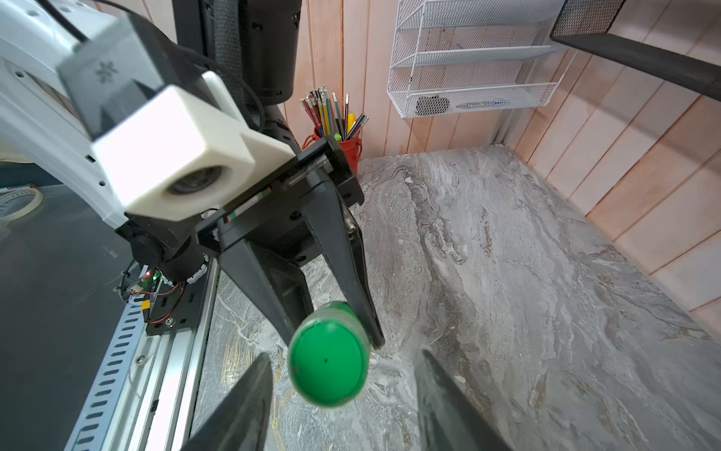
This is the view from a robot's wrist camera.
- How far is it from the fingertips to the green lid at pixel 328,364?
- 0.3 inches
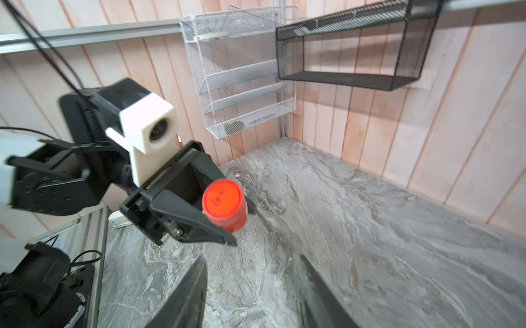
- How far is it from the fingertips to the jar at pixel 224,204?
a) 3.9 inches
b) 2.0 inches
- b
